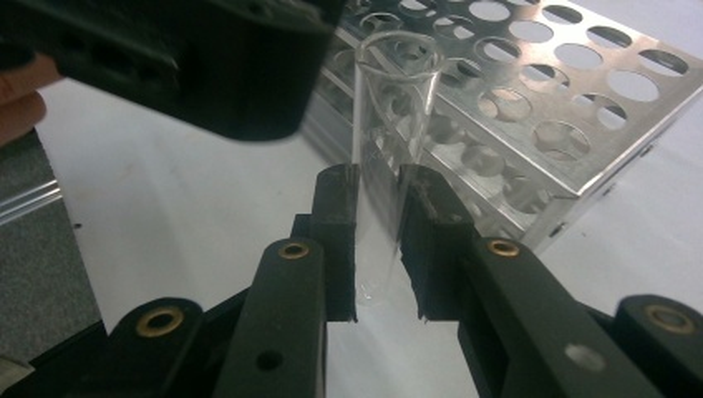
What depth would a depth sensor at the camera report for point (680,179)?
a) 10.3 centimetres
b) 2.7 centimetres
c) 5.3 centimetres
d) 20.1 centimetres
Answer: d)
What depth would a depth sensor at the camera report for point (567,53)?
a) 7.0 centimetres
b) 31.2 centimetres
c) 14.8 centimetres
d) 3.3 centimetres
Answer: c)
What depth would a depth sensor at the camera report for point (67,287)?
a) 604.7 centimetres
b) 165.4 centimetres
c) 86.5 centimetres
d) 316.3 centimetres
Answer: c)
